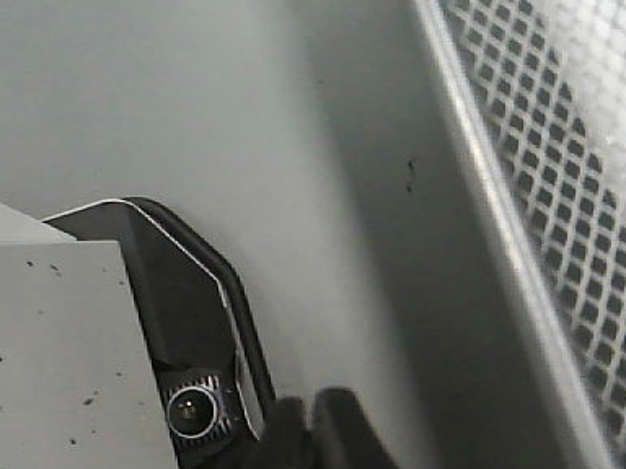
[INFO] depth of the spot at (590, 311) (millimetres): 214
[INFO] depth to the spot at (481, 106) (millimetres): 224
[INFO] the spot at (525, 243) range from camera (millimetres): 218
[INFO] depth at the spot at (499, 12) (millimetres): 229
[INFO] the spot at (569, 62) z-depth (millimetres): 223
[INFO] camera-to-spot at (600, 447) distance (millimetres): 212
